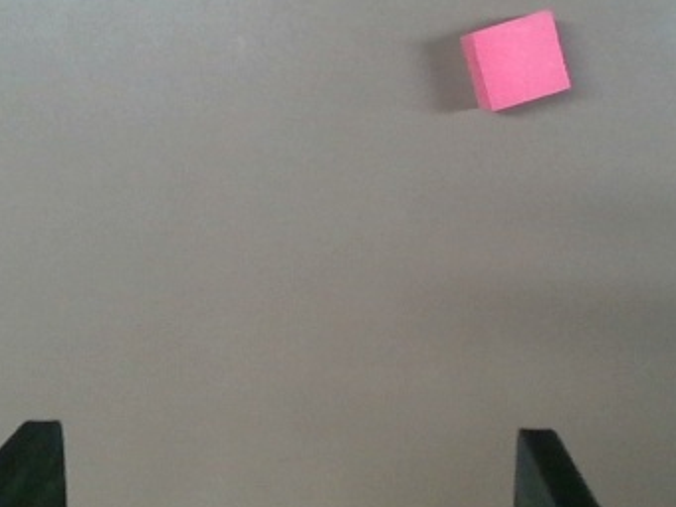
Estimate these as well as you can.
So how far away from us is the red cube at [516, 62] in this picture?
544 mm
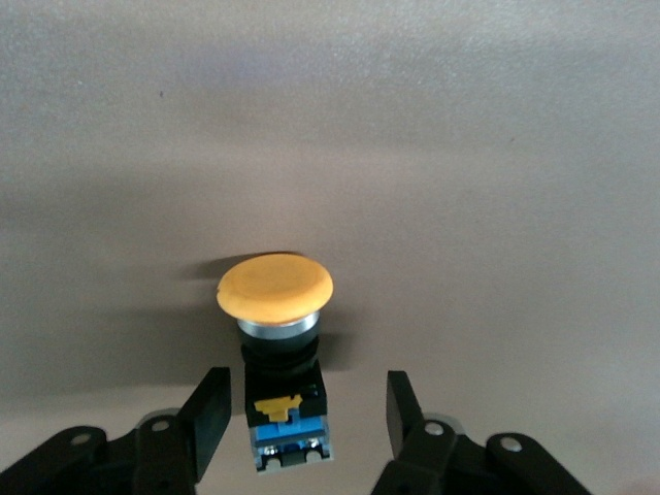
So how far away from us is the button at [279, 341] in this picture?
129 mm
